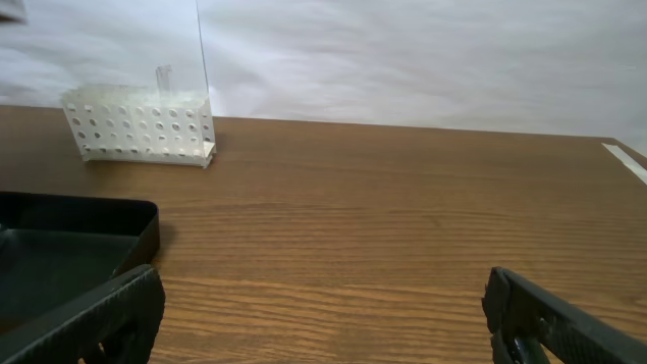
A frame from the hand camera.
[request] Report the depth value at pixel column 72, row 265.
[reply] 31.1 centimetres, roughly.
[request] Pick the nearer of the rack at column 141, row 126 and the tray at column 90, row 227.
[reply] That would be the tray.
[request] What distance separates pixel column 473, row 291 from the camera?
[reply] It's roughly 31.4 centimetres from the lens.
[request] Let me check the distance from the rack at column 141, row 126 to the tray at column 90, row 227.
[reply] I'd say 15.8 centimetres.
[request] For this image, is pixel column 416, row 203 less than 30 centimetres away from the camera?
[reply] No
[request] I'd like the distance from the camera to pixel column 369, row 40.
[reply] It's about 55.5 centimetres away.
